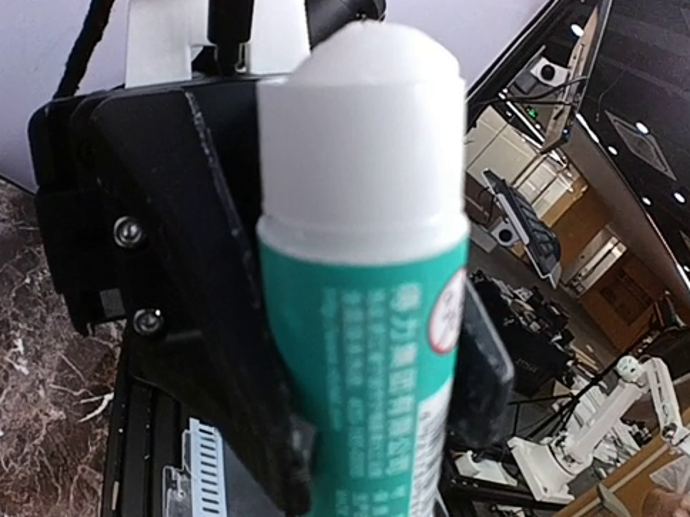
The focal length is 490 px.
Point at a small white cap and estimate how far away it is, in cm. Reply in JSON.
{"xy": [361, 133], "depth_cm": 4.2}
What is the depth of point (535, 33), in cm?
65.6
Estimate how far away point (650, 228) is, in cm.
488.9
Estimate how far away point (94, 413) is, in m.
0.41
